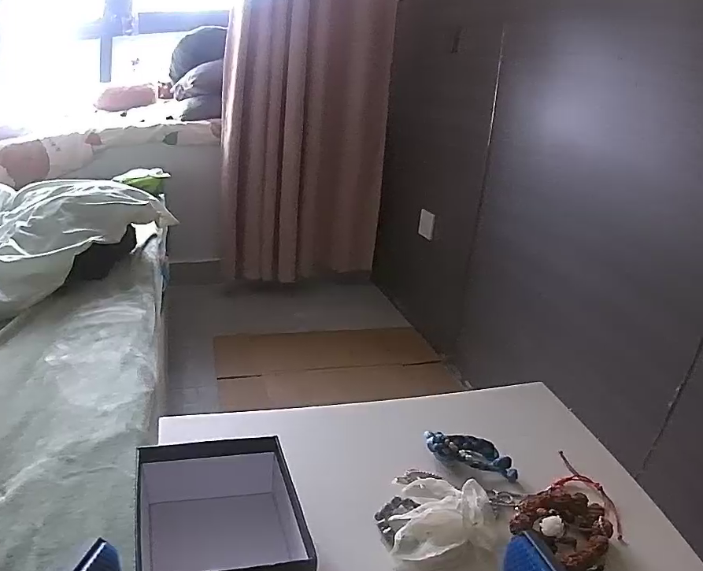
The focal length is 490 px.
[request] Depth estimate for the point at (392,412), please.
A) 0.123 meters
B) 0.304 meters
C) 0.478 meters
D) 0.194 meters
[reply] C
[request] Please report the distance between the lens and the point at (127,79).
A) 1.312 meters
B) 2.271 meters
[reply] B
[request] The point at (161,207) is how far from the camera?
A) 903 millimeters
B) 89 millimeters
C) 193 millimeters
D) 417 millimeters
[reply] A
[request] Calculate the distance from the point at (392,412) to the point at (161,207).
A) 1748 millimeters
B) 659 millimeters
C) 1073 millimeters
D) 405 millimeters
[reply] B
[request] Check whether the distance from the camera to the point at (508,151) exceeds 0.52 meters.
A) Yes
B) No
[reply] A
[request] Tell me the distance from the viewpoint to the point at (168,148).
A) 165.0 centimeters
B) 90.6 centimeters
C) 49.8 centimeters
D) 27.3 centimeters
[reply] A
